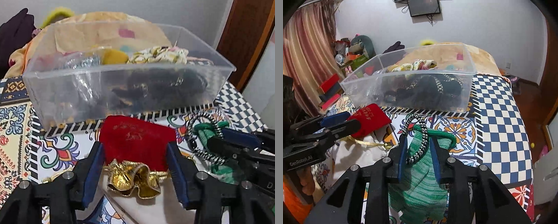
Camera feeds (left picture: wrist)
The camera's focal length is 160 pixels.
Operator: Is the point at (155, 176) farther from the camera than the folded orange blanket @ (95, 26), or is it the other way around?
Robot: folded orange blanket @ (95, 26)
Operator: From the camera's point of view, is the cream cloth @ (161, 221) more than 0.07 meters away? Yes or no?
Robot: Yes
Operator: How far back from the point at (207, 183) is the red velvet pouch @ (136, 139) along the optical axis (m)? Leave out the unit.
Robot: 0.059
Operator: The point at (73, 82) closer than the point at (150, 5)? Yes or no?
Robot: Yes
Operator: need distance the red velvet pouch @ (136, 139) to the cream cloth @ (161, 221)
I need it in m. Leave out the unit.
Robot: 0.071
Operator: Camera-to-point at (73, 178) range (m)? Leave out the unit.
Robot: 0.072
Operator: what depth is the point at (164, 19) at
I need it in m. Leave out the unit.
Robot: 1.551
